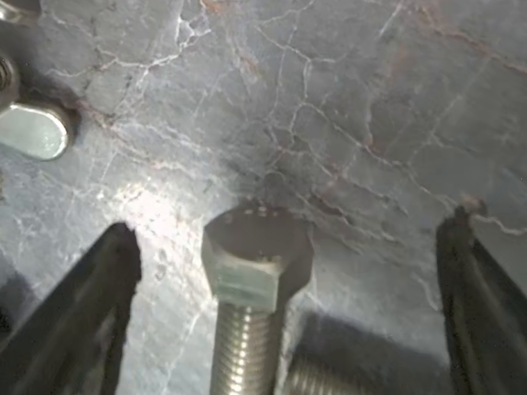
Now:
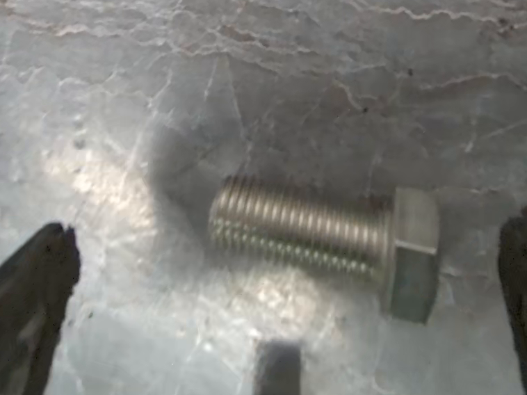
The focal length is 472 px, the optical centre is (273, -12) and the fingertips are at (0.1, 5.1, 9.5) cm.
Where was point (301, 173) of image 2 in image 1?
[368, 358]
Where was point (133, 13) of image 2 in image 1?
[228, 163]
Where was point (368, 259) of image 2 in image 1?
out of view
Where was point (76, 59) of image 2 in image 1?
[167, 194]
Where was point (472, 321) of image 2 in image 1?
out of view
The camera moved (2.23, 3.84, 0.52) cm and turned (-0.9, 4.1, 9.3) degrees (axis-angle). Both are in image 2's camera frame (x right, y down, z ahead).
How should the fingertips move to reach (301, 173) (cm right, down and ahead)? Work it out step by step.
Same point in image 1: (368, 358)
Lens distortion: small
Without the rotation = (368, 358) rotated by (0.9, -4.1, -9.3) degrees = (389, 324)
Parallax in y = 324 - 173 = 151 px
Pixels from centre = 324 - (-12) = 336 px
Depth = (focal length × move down - pixels from centre × move ahead) / parallax = (472 × 3.84 - 336 × 0.52) / 151 = (1812.48 - 174.72) / 151 = 1637.76 / 151 = 10.8 cm
Right of the camera ≈ 0.7 cm
Down from the camera ≈ 4.0 cm
From the fingertips = (right, down, depth) - fingertips = (0.7, 4.0, 10.8) - (0.1, 5.1, 9.5) = (0.6, -1.1, 1.3) cm
Is that point where the fingertips would close? no
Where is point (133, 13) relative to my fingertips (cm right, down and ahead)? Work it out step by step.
Same point in image 1: (228, 163)
Lens distortion: small
Without the rotation = (228, 163) rotated by (0.9, -4.1, -9.3) degrees = (223, 164)
Parallax in y = 164 - 13 = 151 px
Pixels from centre = 164 - (-12) = 176 px
Depth = (focal length × move down - pixels from centre × move ahead) / parallax = (472 × 3.84 - 176 × 0.52) / 151 = (1812.48 - 91.52) / 151 = 1720.96 / 151 = 11.4 cm
Right of the camera = (x - centre x) × depth / focal length = (133 - 273) × 11.4 / 472 = -3.4 cm
Down from the camera = (y - centre y) × depth / focal length = (13 - (-12)) × 11.4 / 472 = 0.6 cm
From the fingertips = (right, down, depth) - fingertips = (-3.4, 0.6, 11.4) - (0.1, 5.1, 9.5) = (-3.5, -4.5, 1.9) cm
Is that point where the fingertips would close? no
